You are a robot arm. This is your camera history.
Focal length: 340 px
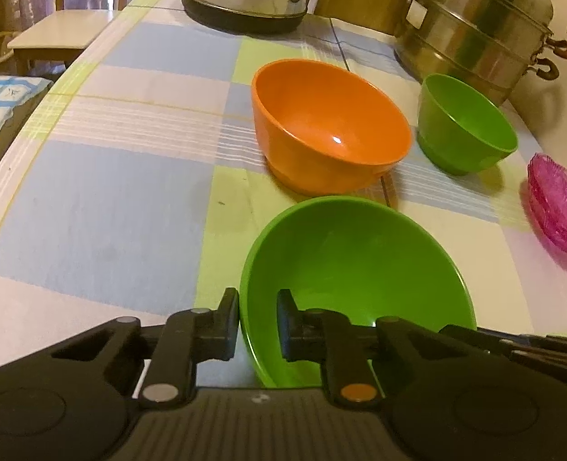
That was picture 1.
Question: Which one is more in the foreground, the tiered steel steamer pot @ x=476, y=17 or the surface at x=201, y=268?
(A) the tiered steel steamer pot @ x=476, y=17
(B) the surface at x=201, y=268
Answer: B

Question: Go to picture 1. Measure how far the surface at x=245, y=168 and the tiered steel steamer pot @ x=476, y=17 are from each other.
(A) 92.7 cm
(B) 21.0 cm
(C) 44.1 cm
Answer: C

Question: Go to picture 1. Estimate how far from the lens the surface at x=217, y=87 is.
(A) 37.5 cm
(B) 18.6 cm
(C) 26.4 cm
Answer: A

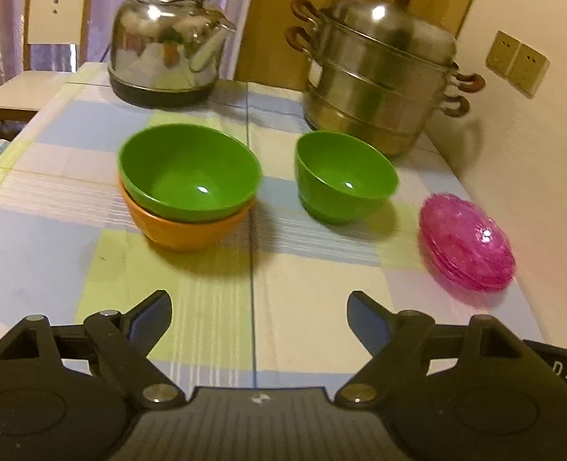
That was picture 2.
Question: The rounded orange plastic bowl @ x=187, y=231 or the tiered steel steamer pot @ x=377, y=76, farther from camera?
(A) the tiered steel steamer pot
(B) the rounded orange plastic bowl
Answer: A

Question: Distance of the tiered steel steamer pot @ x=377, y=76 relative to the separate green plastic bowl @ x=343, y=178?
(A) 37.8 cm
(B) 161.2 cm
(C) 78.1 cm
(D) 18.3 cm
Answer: D

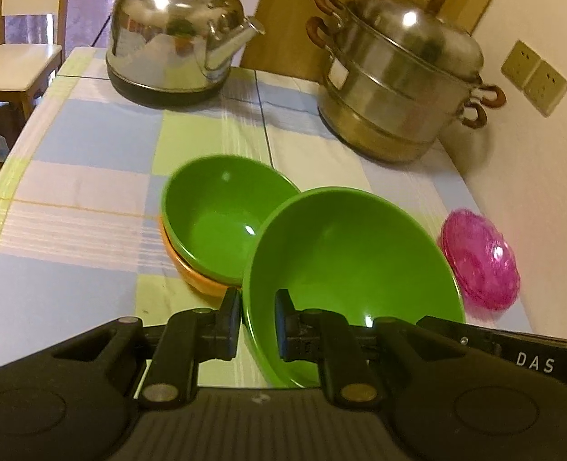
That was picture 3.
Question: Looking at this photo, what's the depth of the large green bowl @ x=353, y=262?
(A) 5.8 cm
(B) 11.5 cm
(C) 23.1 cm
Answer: C

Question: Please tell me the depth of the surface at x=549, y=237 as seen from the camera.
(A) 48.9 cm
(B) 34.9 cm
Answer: A

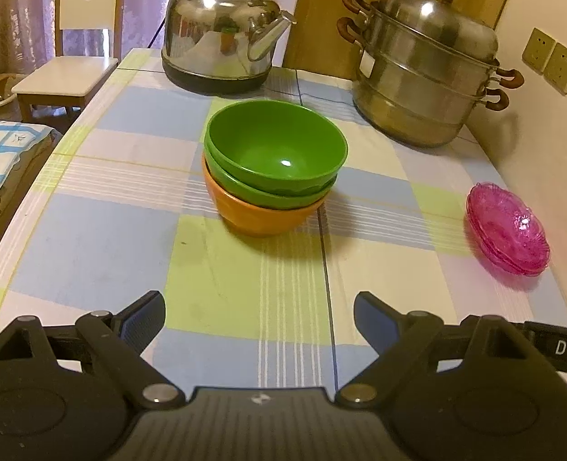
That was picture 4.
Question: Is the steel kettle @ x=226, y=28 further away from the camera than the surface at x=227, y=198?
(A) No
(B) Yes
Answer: B

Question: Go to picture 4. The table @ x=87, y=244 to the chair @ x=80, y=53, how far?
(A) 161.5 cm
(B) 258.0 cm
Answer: A

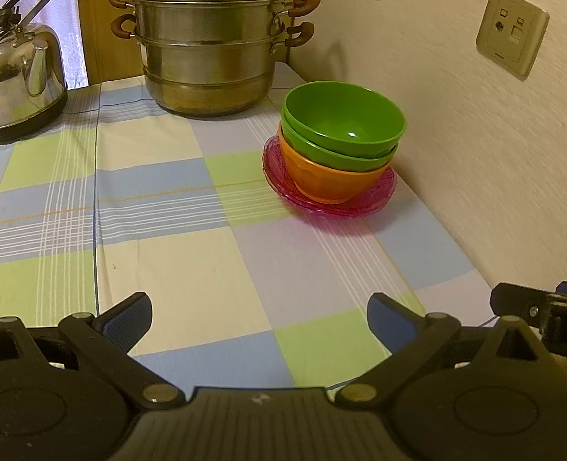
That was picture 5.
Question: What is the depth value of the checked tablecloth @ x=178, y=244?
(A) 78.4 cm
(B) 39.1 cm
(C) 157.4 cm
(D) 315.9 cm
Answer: B

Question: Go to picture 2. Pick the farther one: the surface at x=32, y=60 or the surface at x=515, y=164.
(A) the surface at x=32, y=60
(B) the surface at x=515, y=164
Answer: A

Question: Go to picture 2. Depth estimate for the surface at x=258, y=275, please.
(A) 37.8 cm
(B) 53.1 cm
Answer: A

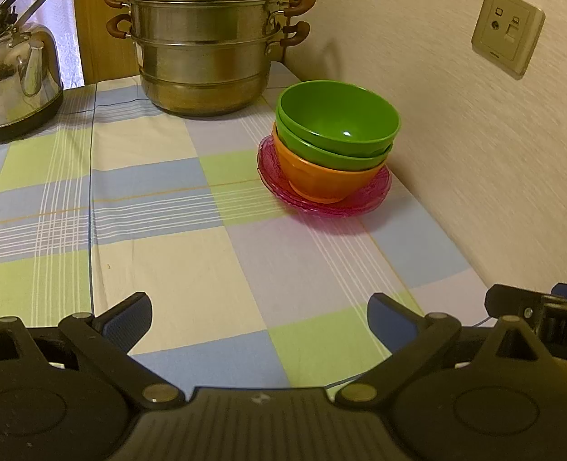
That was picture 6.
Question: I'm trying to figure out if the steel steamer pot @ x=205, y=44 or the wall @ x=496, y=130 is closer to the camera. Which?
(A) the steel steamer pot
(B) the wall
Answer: B

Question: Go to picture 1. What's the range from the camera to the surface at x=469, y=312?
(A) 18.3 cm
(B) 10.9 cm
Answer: A

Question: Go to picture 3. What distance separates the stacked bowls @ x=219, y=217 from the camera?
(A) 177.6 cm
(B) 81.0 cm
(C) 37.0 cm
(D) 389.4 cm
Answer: C

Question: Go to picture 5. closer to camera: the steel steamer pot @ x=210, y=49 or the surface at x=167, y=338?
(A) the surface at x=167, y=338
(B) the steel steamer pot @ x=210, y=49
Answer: A

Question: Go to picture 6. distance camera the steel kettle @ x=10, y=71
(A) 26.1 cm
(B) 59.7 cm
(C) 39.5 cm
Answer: C

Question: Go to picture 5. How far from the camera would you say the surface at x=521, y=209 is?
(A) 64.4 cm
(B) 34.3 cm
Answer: B

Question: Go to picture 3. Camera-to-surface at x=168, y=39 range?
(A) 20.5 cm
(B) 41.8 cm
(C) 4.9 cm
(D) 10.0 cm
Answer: B

